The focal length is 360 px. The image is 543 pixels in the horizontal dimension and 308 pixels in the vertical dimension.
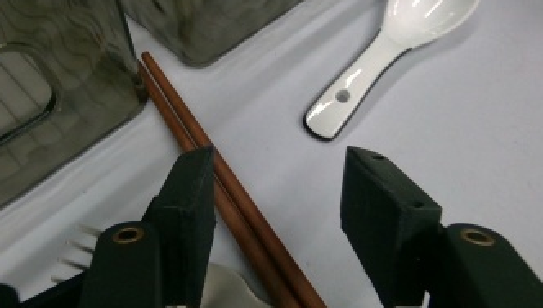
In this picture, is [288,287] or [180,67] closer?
[288,287]

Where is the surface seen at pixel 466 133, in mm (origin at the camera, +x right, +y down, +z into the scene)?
(90, -10, 170)

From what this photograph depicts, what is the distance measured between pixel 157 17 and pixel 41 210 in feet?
0.321

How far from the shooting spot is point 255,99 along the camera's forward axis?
16.8 cm

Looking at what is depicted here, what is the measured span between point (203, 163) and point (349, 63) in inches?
4.78

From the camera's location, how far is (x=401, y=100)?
176 millimetres

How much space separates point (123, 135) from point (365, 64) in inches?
4.50

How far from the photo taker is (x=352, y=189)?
92mm

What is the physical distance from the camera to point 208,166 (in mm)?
89

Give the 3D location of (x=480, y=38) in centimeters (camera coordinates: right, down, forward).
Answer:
(11.5, -6.4, 20.3)

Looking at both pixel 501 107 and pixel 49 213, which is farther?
pixel 501 107

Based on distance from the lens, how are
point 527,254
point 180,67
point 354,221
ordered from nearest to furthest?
point 354,221 < point 527,254 < point 180,67

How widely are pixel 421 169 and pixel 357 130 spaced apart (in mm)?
32

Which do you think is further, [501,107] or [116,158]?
[501,107]

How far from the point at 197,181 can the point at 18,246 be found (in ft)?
0.307

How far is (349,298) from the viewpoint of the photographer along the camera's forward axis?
0.129m

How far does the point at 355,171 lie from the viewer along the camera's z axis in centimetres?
9.0

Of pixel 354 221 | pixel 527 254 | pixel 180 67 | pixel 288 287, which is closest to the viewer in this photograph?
pixel 354 221

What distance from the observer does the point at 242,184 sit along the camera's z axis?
146 mm

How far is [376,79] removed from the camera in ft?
0.540

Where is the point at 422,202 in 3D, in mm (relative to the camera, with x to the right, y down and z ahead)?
(29, 9, 71)

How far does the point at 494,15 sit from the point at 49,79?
0.233 meters

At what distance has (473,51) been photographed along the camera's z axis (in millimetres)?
197
